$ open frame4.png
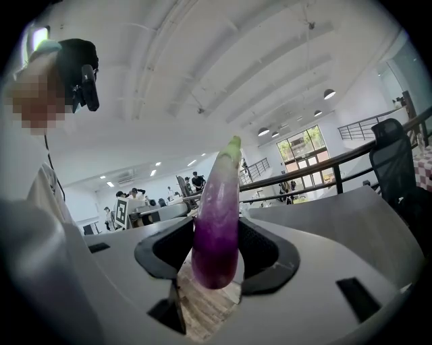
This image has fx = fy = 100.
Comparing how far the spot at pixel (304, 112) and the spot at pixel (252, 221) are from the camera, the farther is the spot at pixel (304, 112).
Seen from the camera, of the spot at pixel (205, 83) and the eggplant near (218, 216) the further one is the spot at pixel (205, 83).
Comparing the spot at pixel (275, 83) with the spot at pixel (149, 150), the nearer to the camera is the spot at pixel (149, 150).
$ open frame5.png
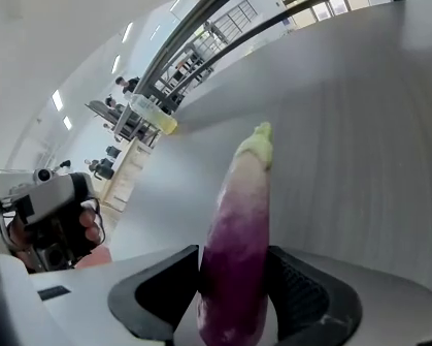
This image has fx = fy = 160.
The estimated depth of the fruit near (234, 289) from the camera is 0.08 meters.
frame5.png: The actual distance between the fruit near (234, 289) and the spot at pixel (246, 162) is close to 0.08 meters.
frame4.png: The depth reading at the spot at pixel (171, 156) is 2.68 meters.
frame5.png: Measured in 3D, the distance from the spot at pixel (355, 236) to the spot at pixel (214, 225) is 0.11 meters.
